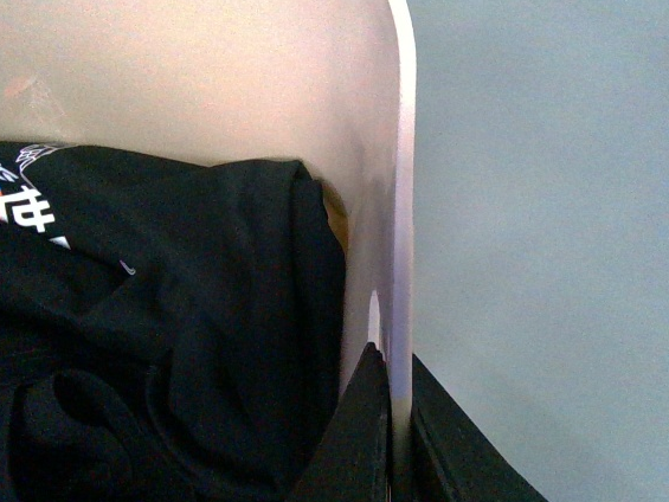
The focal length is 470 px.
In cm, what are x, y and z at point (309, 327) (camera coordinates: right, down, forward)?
(-1.1, 3.4, 20.8)

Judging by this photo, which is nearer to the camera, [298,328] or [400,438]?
[400,438]

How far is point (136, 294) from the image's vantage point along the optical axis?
223 millimetres

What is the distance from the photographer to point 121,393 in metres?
0.22

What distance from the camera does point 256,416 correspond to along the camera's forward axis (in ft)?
0.65

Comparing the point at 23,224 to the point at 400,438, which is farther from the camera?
the point at 23,224

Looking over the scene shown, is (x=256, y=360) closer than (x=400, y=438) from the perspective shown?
No

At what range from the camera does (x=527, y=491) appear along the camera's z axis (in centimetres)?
6.2

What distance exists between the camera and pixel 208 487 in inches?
7.69

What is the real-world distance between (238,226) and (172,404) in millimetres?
83

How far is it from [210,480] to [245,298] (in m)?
0.08

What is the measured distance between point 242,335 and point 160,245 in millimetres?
59

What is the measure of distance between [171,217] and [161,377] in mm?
74

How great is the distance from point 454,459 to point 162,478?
6.99 inches

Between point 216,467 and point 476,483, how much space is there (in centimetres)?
16.1

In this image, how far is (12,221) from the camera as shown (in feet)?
0.81

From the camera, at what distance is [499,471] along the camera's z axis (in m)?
0.07

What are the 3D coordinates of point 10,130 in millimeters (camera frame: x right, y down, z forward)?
(-172, -64, 249)

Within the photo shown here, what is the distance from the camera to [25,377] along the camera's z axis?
22.0cm

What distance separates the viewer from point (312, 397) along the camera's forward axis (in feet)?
0.66

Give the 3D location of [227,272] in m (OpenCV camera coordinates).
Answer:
(-0.048, 0.010, 0.213)
